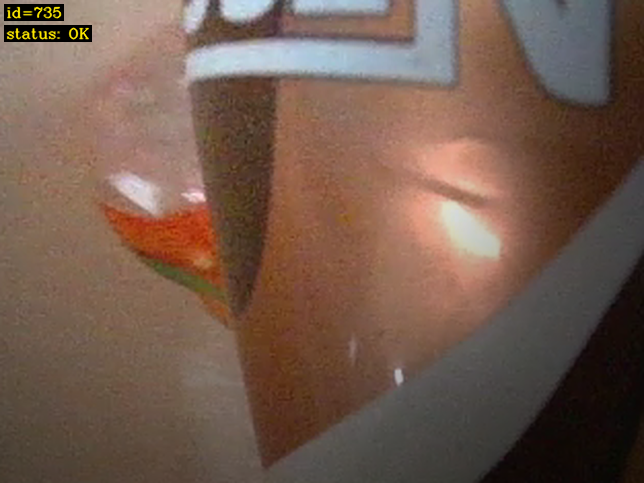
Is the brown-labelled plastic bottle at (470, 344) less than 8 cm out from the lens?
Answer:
yes
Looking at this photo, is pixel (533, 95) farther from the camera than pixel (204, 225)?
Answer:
no
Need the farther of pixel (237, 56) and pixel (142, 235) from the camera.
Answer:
pixel (142, 235)
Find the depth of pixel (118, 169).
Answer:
17.5 cm
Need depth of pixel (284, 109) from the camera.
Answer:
5.4 cm
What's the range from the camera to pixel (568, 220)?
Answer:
4.7 cm
